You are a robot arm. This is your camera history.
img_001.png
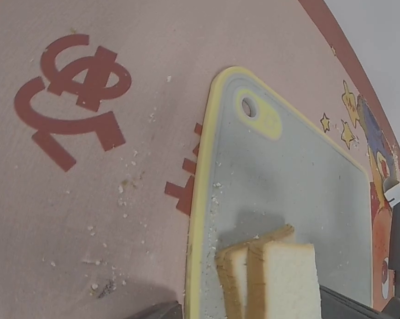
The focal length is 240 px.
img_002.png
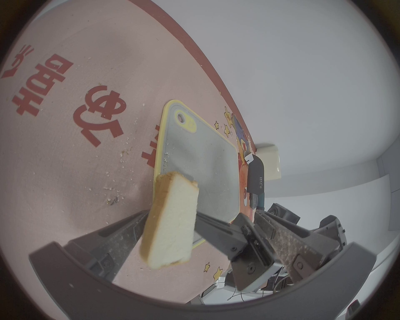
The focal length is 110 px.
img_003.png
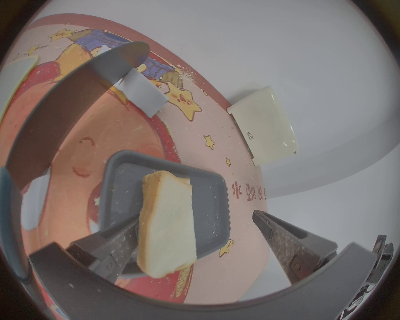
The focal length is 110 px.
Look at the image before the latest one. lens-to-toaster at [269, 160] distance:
65.9 cm
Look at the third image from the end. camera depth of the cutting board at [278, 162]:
15.3 cm
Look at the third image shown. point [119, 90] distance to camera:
11.5 cm
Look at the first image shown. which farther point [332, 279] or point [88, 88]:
Point [332, 279]
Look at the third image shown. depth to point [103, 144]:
9.2 cm
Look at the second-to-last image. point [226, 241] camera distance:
9.4 cm
